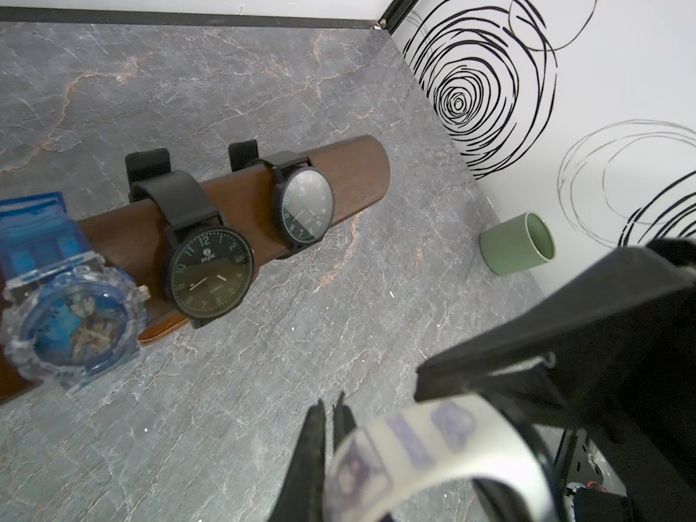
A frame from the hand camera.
Advance the TCP 3 centimeters along its approach direction: would it remain short of the translucent blue watch at pixel (73, 319)?
a. Yes b. No
Answer: b.
Lining up with the translucent blue watch at pixel (73, 319) — what's the left/right and up/down move for the gripper?
a. right 8.3 centimeters, up 1.9 centimeters b. left 8.3 centimeters, up 1.9 centimeters
Answer: b.
Is the pointing axis of your fingers within 3.4 centimeters of the black-faced watch at pixel (211, 265)?
a. Yes b. No
Answer: b.
Tool tip moves 8 centimeters along its heading. Still short of the black-faced watch at pixel (211, 265) afterwards?
a. Yes b. No
Answer: b.
